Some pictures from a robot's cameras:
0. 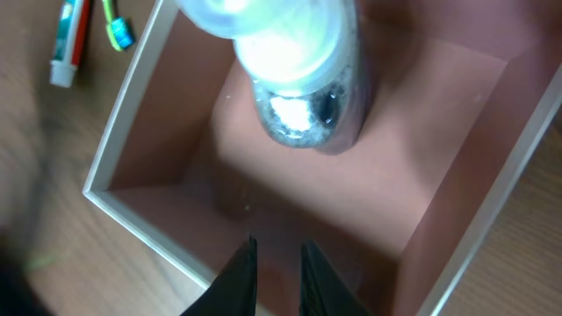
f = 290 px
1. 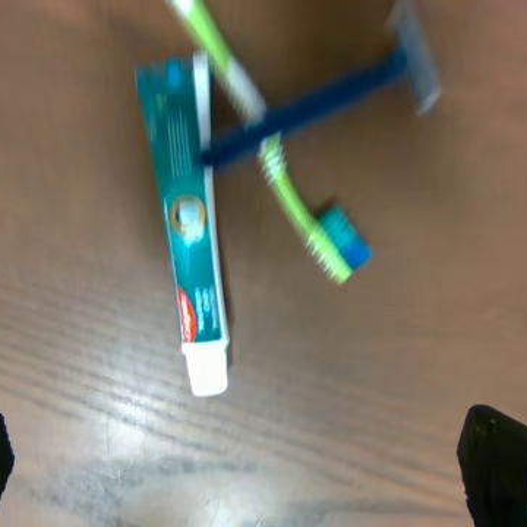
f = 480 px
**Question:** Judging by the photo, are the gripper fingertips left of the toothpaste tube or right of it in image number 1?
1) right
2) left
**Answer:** 1

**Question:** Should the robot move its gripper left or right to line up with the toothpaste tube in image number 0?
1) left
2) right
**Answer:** 1

